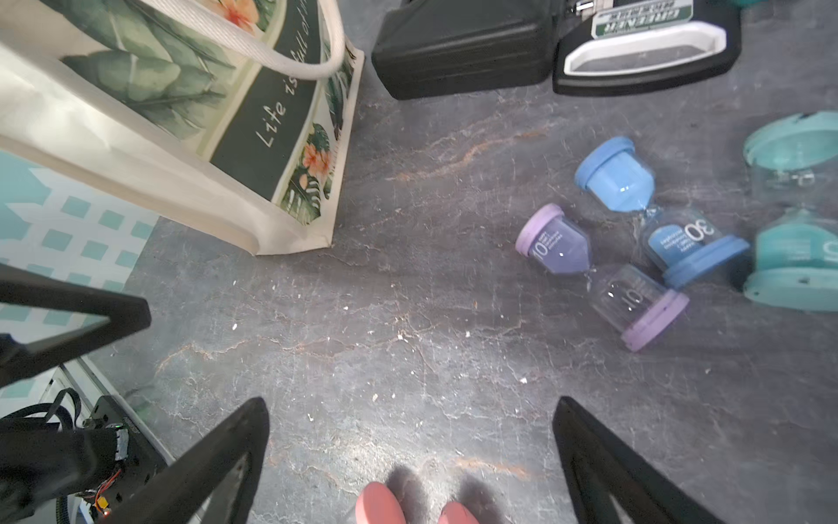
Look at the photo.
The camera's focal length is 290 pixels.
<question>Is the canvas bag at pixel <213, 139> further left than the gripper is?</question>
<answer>Yes</answer>
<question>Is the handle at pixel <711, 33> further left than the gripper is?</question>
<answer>No</answer>
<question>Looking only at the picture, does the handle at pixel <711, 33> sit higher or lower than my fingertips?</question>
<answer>In the picture, the handle at pixel <711, 33> appears higher than the fingertips.</answer>
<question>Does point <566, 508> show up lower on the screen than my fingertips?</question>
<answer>Yes.</answer>
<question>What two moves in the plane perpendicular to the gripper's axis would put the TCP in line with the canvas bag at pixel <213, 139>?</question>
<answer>Shift 160 mm left and 60 mm up.</answer>
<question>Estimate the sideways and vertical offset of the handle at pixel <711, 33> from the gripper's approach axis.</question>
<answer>Go 236 mm right and 130 mm up.</answer>
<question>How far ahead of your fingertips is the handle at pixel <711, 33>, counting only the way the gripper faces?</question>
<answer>Around 220 mm forward.</answer>
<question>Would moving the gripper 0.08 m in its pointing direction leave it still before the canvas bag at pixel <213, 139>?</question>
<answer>Yes</answer>
